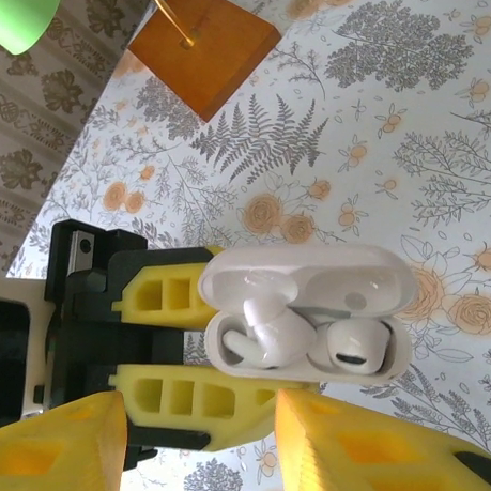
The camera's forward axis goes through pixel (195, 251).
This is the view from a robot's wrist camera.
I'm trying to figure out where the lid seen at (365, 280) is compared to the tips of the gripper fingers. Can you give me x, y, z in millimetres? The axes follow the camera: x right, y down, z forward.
(45, -27, 21)

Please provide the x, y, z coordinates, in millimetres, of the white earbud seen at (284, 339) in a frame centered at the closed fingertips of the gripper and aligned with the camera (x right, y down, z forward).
(23, -11, 23)

